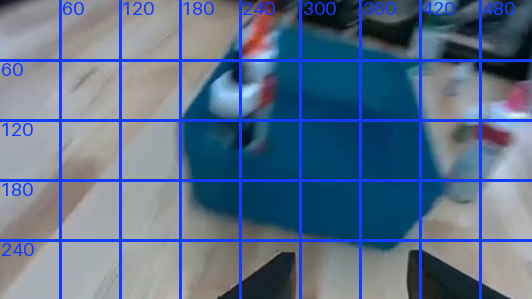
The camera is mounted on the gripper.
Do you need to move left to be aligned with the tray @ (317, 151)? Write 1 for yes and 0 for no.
1
